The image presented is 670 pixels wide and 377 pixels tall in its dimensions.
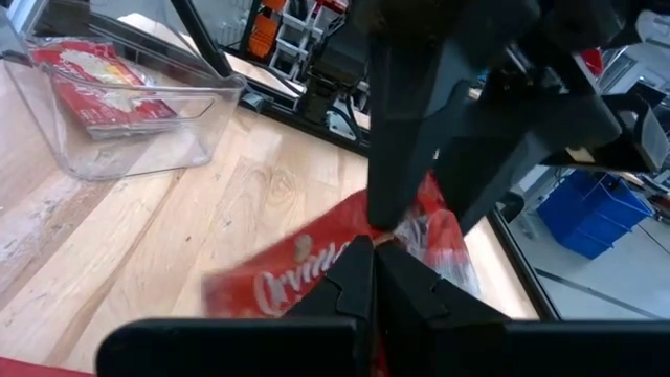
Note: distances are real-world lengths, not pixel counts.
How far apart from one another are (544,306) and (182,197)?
482mm

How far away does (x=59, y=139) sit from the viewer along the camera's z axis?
0.324 meters

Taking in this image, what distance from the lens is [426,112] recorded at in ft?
0.324

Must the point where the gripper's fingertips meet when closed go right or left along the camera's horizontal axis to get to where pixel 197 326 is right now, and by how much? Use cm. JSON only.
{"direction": "left", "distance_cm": 2.5}

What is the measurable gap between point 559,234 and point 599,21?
3.245 metres

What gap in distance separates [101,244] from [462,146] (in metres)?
0.280

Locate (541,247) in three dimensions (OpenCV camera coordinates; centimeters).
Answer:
(161.1, 45.2, 262.0)

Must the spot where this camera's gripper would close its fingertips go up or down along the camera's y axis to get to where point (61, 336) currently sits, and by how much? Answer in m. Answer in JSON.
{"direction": "down", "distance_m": 0.075}

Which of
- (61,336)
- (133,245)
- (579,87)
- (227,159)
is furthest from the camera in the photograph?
(227,159)

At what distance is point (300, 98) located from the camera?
1.784ft

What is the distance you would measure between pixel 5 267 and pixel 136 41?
38.2 centimetres

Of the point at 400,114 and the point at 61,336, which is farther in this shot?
the point at 61,336

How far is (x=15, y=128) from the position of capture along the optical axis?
313 mm

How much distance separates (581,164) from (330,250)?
0.136 meters

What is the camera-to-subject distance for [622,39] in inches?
4.79

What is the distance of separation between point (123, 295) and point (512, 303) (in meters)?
0.453

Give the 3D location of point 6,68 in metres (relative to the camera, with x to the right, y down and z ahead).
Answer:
(-0.358, -0.132, 0.362)

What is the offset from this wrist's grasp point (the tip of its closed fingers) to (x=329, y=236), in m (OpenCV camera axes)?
(-0.013, -0.003, 0.007)

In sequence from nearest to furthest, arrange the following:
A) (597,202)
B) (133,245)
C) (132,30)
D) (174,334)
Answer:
1. (174,334)
2. (133,245)
3. (132,30)
4. (597,202)

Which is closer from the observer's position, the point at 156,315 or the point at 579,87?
the point at 579,87

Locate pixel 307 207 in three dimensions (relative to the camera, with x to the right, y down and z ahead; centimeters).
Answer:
(-3.6, 2.2, 41.5)

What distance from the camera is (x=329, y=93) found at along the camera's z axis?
52.8 cm

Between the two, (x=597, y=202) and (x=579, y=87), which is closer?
(x=579, y=87)

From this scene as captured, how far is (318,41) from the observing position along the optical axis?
479 millimetres

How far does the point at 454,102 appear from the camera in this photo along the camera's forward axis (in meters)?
0.102

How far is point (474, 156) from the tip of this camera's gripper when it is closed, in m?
0.056

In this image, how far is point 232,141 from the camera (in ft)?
1.478
